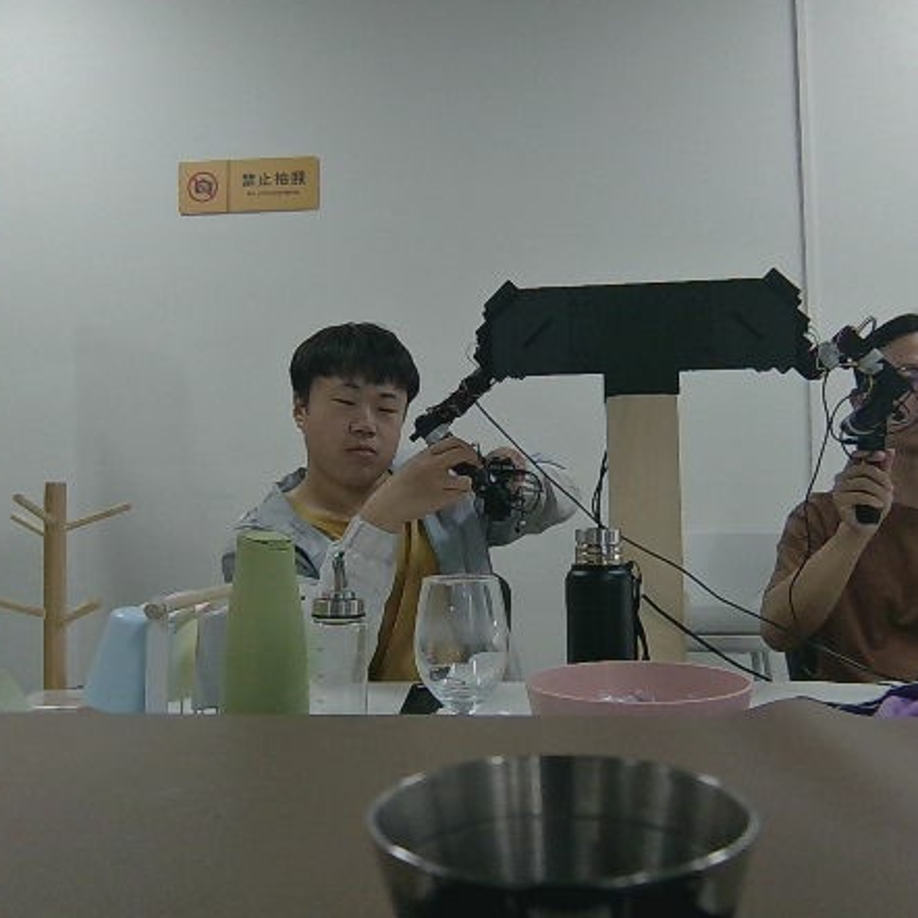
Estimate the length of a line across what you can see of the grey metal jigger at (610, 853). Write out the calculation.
Physical span ≈ 7.0 cm
Edges: (379, 853), (748, 853)
Span in pixels = 748 - 379 = 369 px
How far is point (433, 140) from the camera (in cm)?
267.6
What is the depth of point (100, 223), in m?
2.734
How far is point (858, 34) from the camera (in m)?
2.589
